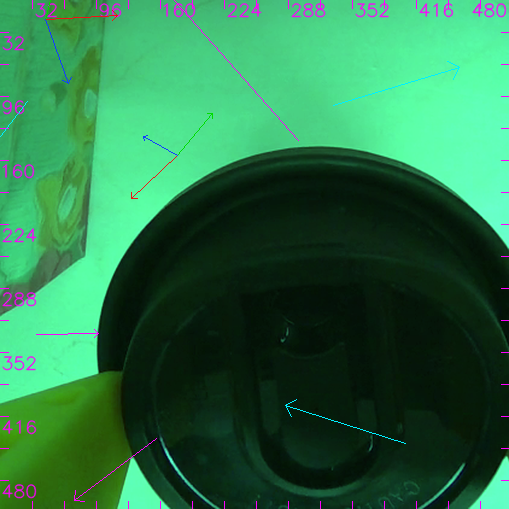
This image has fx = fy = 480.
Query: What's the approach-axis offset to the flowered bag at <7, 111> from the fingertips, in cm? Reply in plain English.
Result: 5.4 cm ahead.
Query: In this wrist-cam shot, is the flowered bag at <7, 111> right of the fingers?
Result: No
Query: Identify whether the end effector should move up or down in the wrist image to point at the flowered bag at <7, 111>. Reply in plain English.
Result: Shift up.
